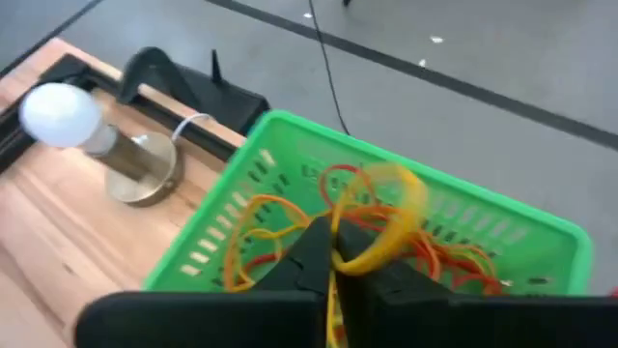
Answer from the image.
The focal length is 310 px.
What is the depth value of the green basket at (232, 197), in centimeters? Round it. Approximately 16 cm.
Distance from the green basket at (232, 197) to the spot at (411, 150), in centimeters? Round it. Roughly 121 cm in a straight line.
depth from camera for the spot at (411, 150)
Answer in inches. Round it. 50 in from the camera.
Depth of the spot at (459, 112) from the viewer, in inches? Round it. 52 in from the camera.
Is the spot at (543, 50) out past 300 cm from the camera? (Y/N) N
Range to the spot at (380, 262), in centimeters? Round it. About 7 cm from the camera.
